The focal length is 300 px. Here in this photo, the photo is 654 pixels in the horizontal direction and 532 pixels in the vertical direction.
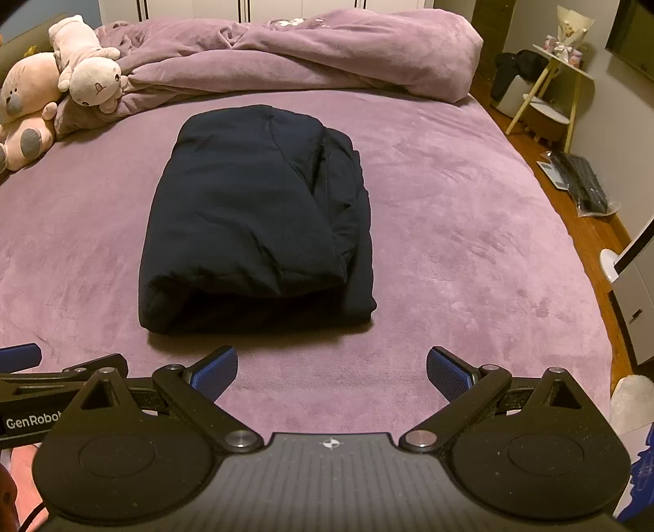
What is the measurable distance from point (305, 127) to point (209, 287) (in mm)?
243

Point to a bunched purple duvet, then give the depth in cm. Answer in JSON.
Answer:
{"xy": [311, 53], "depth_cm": 63.0}

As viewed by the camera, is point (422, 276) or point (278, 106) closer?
point (422, 276)

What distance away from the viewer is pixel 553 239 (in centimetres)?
41.6

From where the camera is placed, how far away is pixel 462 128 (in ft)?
2.002

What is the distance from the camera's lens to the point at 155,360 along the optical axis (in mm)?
281

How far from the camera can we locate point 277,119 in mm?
359

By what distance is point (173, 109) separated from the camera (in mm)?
673

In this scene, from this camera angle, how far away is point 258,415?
26.2 cm

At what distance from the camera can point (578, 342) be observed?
0.300m

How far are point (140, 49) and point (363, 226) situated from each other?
39.35 inches

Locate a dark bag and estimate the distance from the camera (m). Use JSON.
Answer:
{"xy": [581, 184], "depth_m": 1.315}

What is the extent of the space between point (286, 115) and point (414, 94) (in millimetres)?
524

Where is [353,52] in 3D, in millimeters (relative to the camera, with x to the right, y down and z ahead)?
(56, -564, 611)

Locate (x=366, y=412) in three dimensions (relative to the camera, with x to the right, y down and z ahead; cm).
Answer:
(3.3, 12.8, 26.7)

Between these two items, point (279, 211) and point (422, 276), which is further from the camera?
point (422, 276)

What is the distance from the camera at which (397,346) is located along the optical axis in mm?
304

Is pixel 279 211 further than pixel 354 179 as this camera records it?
No

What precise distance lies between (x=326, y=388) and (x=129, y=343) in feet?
0.763

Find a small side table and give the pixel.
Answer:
(557, 62)
